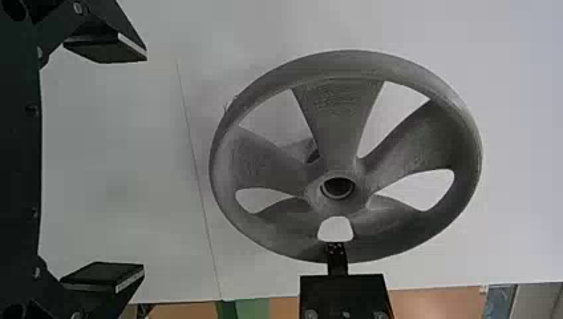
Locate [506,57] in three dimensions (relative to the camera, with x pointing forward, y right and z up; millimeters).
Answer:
(379, 302, 138)

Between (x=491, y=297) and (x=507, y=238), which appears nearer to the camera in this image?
(x=507, y=238)

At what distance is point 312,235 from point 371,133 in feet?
0.559

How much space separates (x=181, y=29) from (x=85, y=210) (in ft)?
1.090

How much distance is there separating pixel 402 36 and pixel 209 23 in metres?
0.250

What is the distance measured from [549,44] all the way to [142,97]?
0.549 meters

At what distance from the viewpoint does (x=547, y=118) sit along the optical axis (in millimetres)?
411

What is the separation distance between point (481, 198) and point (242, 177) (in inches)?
15.55

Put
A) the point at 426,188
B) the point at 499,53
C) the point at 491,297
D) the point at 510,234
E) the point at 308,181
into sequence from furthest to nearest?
1. the point at 491,297
2. the point at 510,234
3. the point at 426,188
4. the point at 499,53
5. the point at 308,181

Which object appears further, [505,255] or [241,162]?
[505,255]

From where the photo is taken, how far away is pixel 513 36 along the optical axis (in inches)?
14.55

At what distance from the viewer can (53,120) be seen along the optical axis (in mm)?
412

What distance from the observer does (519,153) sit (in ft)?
1.418

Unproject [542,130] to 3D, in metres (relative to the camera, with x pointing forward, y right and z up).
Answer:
(0.418, 0.385, 0.045)

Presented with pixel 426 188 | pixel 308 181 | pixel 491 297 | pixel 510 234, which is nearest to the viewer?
pixel 308 181

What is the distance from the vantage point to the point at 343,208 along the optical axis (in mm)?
346

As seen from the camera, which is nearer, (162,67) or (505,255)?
(162,67)

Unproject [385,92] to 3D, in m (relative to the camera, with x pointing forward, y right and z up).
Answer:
(0.398, 0.146, 0.096)

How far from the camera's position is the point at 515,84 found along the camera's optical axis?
0.393m

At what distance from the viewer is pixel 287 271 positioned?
512mm

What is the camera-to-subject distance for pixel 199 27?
1.199 ft

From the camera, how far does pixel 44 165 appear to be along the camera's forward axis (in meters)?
0.439

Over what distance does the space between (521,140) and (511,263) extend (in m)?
0.241
